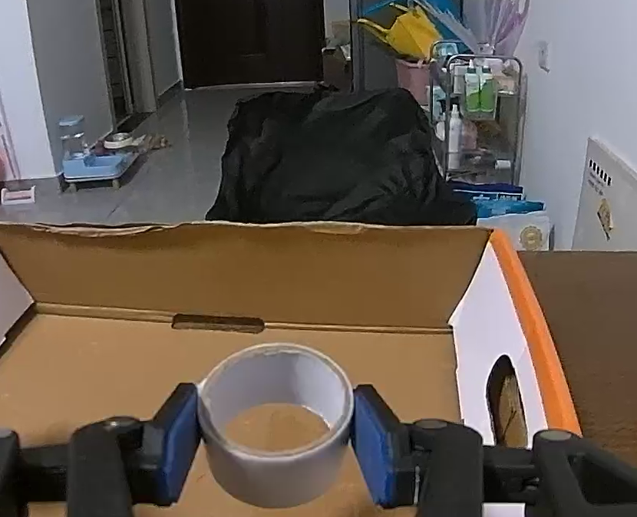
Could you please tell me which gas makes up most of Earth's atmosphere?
Nitrogen
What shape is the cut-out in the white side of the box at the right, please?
A rounded oval
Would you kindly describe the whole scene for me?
A gripper with blue pads holds a pale roll of tape over an open cardboard box. Behind the box is something covered in black material, with a rack of bottles beside it. Further back, a grey shiny floor leads to a dark door.
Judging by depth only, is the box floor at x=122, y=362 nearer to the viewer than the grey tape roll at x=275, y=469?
no
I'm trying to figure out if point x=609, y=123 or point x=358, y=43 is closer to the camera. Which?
Point x=609, y=123, it seems.
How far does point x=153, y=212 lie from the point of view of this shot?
It's 235.5cm away.
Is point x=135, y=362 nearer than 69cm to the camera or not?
yes
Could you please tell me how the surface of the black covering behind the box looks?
Wrinkled and creased
